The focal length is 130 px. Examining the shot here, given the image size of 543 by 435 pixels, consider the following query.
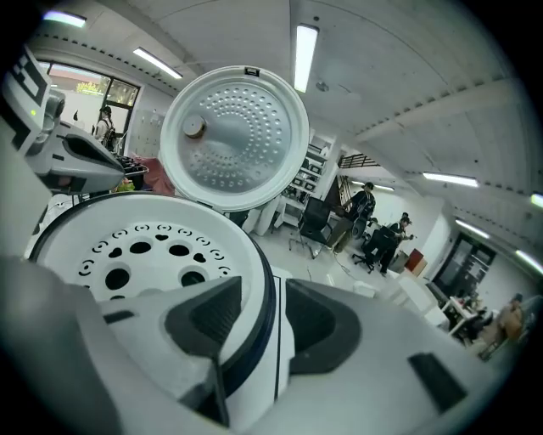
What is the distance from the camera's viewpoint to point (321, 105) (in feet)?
6.795

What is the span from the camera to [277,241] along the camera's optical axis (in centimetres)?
231.7

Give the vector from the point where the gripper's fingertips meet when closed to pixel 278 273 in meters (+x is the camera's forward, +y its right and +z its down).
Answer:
(0.350, 0.063, 0.160)

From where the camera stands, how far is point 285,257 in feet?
6.474

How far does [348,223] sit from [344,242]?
510mm

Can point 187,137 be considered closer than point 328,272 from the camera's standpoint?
Yes

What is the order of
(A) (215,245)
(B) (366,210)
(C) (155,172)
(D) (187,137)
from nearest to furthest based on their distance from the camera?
(A) (215,245) → (D) (187,137) → (C) (155,172) → (B) (366,210)

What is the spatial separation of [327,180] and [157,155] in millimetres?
4987

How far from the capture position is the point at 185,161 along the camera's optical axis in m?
0.206

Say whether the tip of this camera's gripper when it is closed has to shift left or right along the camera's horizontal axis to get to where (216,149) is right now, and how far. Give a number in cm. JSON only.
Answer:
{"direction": "left", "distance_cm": 7.5}

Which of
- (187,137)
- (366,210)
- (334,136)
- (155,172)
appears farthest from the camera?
(334,136)

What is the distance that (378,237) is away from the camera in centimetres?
218.9

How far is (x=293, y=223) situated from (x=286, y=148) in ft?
9.549

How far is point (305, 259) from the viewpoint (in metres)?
2.115

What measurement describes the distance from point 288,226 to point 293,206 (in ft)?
1.650

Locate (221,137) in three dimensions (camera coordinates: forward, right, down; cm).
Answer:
(19.4, -7.4, -13.8)

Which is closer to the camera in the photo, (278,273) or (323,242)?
(278,273)

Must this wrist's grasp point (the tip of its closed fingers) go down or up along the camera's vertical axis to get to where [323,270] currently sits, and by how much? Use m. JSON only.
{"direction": "down", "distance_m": 0.856}

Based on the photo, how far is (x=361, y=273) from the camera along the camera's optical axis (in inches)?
89.24

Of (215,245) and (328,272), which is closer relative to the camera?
(215,245)

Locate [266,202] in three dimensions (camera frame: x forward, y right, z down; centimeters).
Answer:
(21.0, 0.5, -2.4)

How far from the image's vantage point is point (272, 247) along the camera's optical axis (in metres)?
2.107

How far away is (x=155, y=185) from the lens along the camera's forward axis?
152.8cm

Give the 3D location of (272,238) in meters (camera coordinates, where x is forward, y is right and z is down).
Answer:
(2.380, 0.166, 0.393)

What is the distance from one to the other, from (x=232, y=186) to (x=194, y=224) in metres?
0.092

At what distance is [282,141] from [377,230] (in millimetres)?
3195

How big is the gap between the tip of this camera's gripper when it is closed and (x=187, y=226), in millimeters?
129
